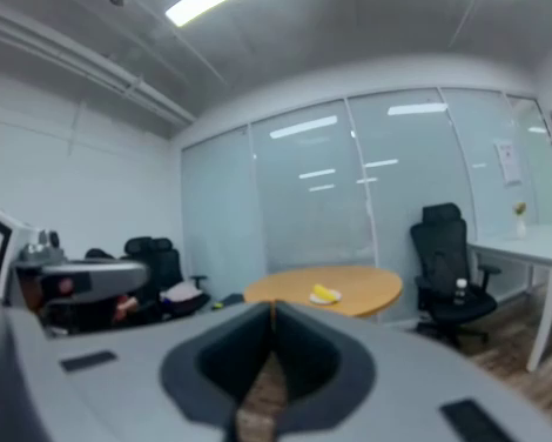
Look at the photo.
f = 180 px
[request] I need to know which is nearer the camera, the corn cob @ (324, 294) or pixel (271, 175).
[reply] The corn cob @ (324, 294).
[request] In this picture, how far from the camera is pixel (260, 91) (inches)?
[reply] 74.2 inches.
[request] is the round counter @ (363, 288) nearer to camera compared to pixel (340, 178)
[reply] Yes.
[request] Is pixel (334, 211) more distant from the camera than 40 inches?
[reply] Yes.
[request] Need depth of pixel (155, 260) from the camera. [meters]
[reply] 1.529 meters.
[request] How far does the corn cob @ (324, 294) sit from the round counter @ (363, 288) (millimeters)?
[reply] 263 millimeters.
